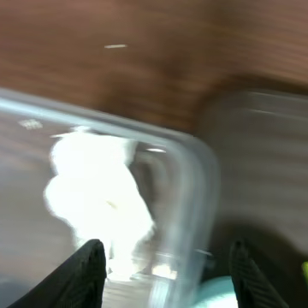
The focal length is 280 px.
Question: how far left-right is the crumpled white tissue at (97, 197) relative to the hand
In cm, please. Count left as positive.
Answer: +5.4

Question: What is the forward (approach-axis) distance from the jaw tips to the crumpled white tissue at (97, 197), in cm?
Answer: 10.8

